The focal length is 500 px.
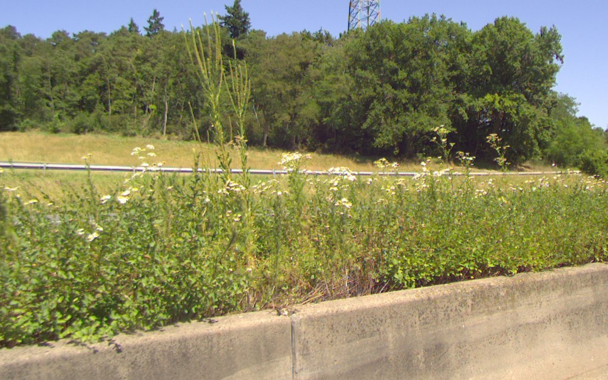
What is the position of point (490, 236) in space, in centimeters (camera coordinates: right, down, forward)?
(124, 30, 331)

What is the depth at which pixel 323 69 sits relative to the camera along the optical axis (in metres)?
75.4

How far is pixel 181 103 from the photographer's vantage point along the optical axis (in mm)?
3657

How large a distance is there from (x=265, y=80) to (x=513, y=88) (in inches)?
1264

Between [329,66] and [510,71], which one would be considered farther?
[329,66]

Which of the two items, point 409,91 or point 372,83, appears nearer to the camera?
point 409,91

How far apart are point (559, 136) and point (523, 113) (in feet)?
41.7

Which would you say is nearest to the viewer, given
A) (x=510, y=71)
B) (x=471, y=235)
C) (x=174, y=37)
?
(x=174, y=37)

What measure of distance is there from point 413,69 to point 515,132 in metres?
16.3

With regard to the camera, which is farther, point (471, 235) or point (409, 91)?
point (409, 91)

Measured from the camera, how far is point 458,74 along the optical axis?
6905 cm

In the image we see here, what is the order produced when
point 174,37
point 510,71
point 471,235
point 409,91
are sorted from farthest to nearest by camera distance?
point 510,71
point 409,91
point 471,235
point 174,37

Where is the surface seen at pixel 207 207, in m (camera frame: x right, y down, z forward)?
(-0.61, 0.11, 3.21)

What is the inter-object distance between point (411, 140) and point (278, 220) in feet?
215

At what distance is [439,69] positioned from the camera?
58623mm

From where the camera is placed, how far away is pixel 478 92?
6069 cm

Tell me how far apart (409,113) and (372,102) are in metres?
4.92

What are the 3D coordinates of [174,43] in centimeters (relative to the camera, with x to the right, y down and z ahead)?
(-80, -87, 308)

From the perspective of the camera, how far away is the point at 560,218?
383 centimetres

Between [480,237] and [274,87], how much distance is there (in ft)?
215

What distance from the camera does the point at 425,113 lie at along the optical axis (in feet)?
182

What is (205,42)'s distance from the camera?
10.0ft

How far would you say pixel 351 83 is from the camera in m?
71.1
